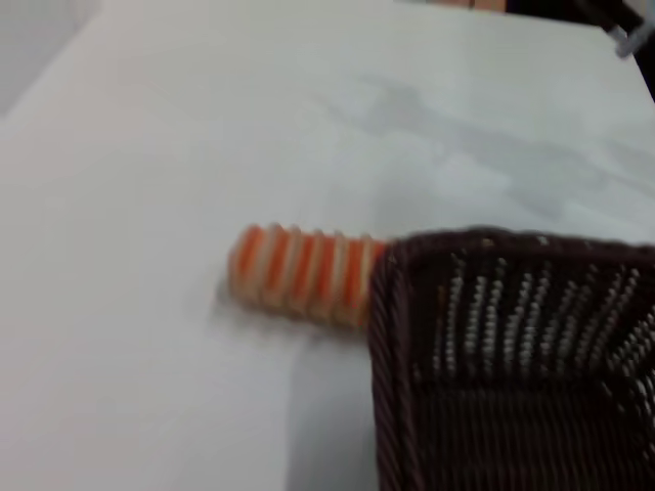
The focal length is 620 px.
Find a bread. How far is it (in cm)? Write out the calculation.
Location: (303, 272)
Opposite edges: (293, 317), (311, 232)
Span in pixels = sqrt((311 - 293)^2 + (317 - 232)^2) = 87 px
Actual span: about 5.7 cm
Depth = focal length * actual span / span in pixels = 620 * 5.7 / 87 = 40.6 cm
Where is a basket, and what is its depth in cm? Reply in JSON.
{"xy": [512, 358], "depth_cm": 38.1}
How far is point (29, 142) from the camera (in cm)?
50.1
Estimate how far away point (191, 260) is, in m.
0.43
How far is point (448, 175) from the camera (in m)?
0.51
